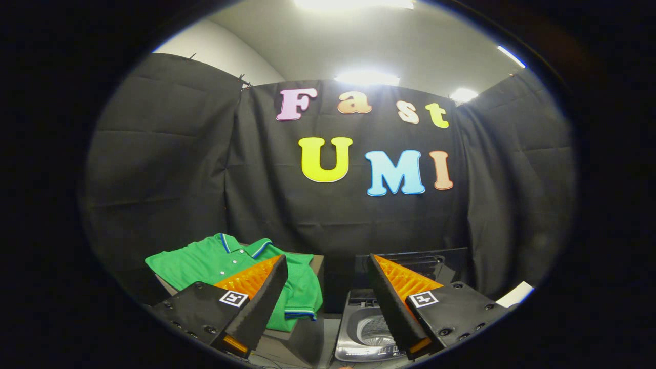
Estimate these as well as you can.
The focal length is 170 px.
> Do you have the black cloth wall in sight? (Y/N)
Y
> The spot at column 372, row 107 — depth? A rough figure will do.
1041mm
> Tell me if the green polo shirt is farther away than the spot at column 403, row 190. (Y/N)
Not visible? Then just say 'unknown'.
N
> the depth at the spot at column 217, row 181? A rough figure will do.
811mm
